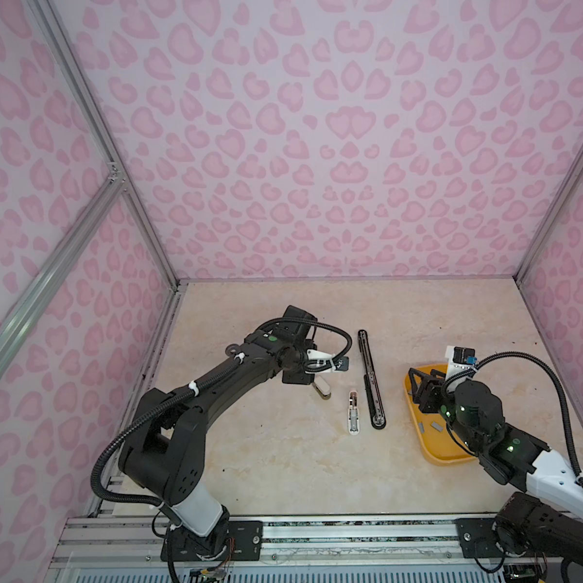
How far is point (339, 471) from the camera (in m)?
0.841
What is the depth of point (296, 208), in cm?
106.9
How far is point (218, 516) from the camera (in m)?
0.645
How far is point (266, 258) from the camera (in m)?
1.212
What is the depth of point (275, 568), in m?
0.721
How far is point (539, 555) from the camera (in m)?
0.726
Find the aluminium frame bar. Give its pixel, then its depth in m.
(111, 183), 0.911 m
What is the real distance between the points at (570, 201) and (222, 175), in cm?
96.1
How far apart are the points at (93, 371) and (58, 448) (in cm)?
18.0
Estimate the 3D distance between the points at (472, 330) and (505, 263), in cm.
30.6
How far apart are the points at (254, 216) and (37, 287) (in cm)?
57.6
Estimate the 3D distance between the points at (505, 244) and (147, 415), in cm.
112.8
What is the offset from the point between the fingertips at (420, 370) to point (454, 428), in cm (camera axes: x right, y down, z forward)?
2.5, 8.0, -14.2
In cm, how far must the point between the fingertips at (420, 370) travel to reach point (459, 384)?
18.1
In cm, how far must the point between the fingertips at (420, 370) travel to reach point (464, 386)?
18.7
